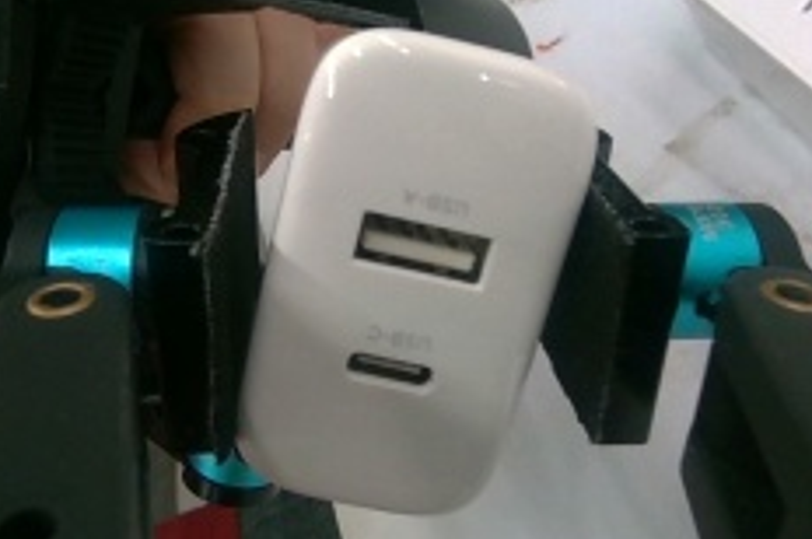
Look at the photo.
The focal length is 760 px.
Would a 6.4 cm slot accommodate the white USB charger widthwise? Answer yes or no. Yes.
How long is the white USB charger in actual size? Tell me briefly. Measured end to end, the white USB charger is approximately 5.6 cm.
